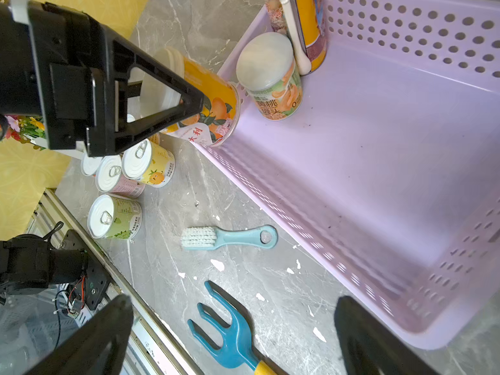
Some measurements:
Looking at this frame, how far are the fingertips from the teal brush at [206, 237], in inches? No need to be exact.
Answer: Roughly 10 in
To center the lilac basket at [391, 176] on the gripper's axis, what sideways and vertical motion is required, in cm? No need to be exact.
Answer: Right: 19 cm, down: 2 cm
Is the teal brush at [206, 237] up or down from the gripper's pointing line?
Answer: Down
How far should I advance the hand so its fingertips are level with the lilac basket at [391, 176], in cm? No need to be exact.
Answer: Roughly 17 cm
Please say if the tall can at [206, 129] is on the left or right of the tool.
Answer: Left
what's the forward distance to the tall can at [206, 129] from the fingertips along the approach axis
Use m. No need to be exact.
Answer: Roughly 0.14 m
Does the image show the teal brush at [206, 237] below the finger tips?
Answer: No
